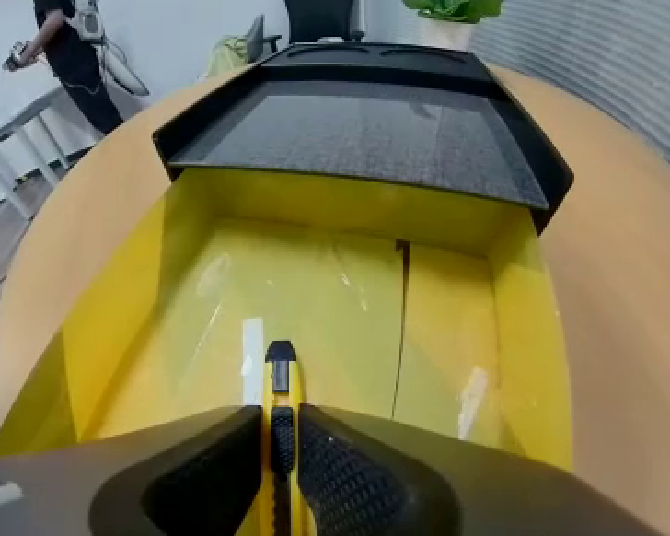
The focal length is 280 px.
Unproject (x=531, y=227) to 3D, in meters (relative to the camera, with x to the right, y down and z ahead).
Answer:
(0.092, -0.018, 0.121)

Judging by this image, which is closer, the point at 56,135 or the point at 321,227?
the point at 321,227

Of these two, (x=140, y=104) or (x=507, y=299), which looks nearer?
(x=507, y=299)

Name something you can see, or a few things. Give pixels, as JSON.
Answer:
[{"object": "utility knife", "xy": [282, 406]}]

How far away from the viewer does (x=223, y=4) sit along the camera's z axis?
142.6cm

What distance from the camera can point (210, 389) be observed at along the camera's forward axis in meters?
0.118

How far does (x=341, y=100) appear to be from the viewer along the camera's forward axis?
0.590ft

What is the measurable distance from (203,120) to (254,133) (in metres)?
0.039

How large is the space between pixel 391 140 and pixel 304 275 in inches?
3.45

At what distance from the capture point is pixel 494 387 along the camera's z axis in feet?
0.399

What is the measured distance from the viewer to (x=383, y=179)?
0.397 feet

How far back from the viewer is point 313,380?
4.92 inches

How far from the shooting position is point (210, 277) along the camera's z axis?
0.501 ft

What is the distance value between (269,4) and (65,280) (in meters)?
2.339

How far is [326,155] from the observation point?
0.132m

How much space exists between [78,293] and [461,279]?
0.838 feet

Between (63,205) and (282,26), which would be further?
(282,26)

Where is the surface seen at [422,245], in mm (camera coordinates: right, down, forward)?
(52, -13, 167)
